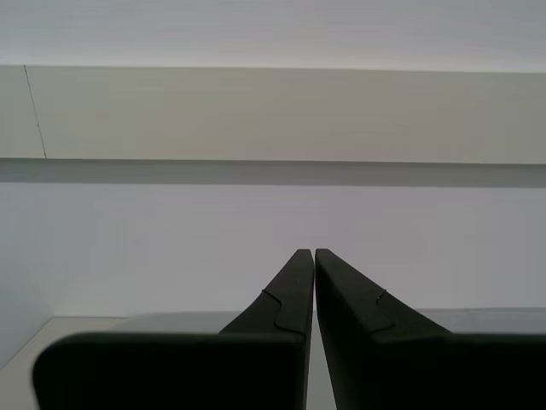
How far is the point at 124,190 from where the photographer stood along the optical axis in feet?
1.73

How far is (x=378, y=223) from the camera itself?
1.818ft

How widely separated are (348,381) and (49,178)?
588mm

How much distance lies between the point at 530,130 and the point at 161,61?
0.51 m

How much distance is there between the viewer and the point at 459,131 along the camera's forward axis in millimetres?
456

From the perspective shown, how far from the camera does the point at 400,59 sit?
0.44 meters

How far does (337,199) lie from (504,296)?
375 millimetres

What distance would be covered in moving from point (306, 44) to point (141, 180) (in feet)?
1.04

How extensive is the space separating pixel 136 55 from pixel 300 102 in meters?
0.23

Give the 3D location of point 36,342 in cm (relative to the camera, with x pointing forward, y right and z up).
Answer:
(54.1, -39.8, -22.0)

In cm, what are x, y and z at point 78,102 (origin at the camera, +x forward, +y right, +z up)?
(43.7, -26.5, 13.9)

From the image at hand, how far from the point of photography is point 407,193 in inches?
21.16

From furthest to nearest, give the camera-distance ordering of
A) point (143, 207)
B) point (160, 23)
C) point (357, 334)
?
point (143, 207)
point (160, 23)
point (357, 334)

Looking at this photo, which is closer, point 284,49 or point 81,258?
point 284,49

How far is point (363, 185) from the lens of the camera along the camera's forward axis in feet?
1.74

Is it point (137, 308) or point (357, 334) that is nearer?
point (357, 334)

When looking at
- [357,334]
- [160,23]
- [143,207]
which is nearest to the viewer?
[357,334]

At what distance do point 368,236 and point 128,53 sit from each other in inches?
17.63

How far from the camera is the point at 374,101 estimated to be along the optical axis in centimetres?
44.1

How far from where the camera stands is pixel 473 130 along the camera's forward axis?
0.46 m

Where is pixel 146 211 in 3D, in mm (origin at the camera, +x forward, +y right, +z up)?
(540, -216, -5)

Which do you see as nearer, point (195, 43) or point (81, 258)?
point (195, 43)

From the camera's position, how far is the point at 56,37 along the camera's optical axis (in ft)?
1.41
